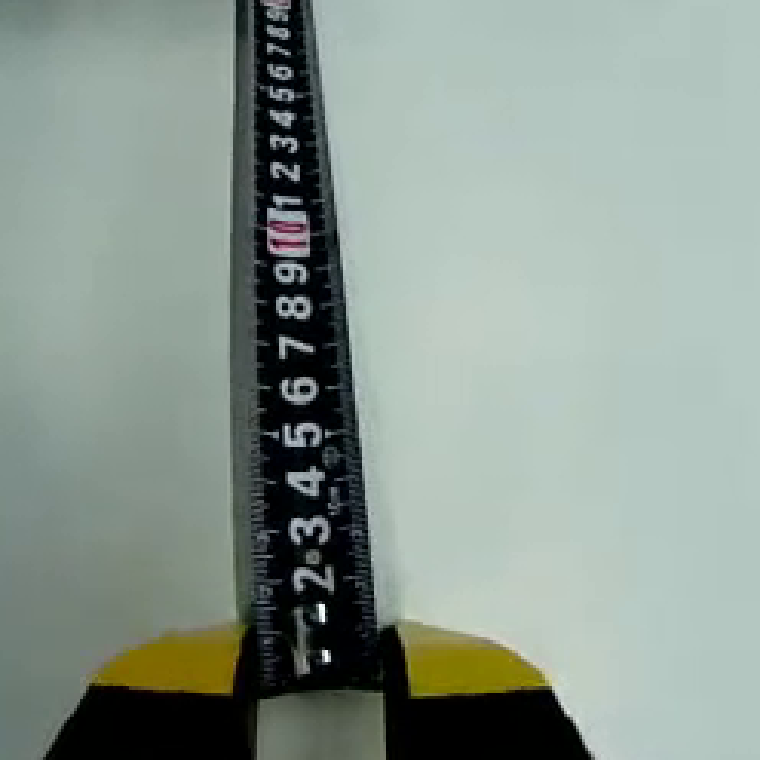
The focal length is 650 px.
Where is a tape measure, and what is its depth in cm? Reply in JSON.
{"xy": [314, 599], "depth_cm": 11.7}
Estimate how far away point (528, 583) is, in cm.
12.8
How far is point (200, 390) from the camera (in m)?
0.15
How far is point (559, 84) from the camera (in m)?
0.19
